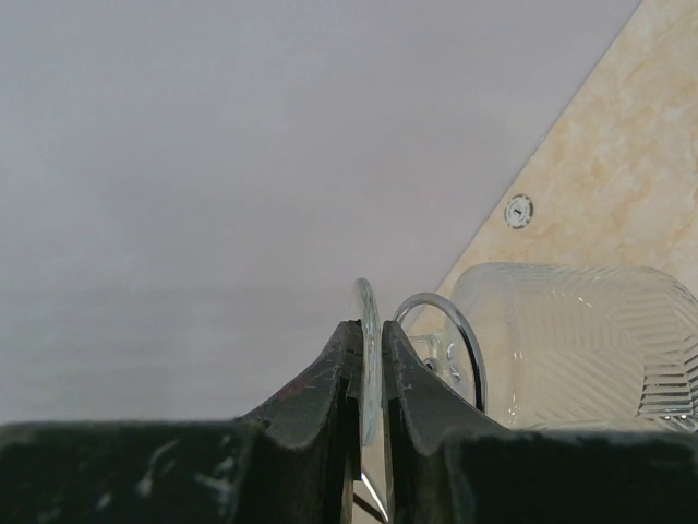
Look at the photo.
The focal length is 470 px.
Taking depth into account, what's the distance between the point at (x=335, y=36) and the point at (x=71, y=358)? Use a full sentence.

The 3D distance between the point at (x=335, y=36) and the point at (x=71, y=358) comes to 43.6 cm.

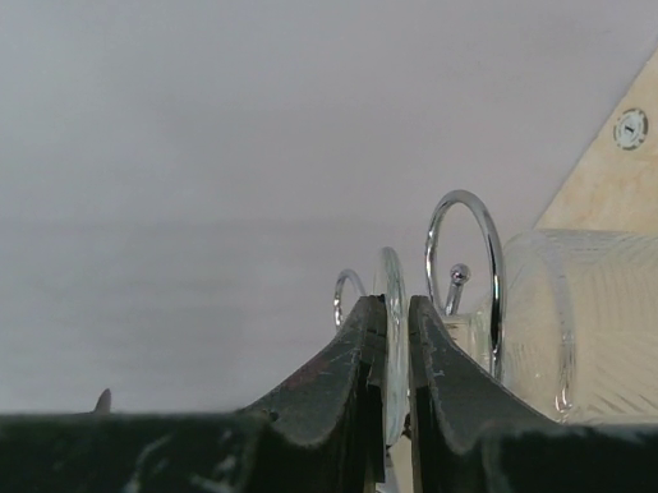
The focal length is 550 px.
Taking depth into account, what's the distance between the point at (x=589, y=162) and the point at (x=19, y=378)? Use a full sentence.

The 3D distance between the point at (x=589, y=162) and the point at (x=19, y=378) comes to 67.9 cm.

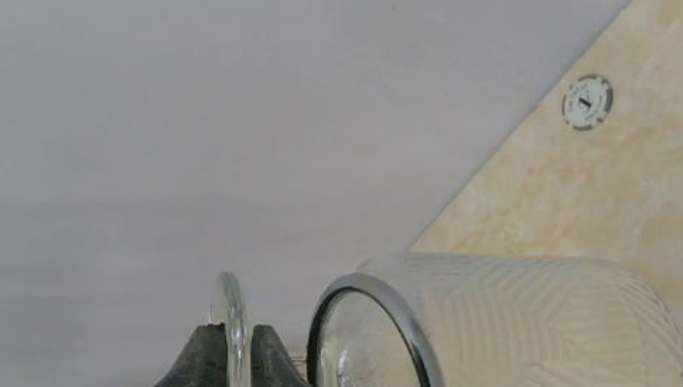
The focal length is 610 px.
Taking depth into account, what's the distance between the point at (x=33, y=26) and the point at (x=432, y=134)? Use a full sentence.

The 3D distance between the point at (x=33, y=26) and the point at (x=432, y=134) comes to 31.6 cm.

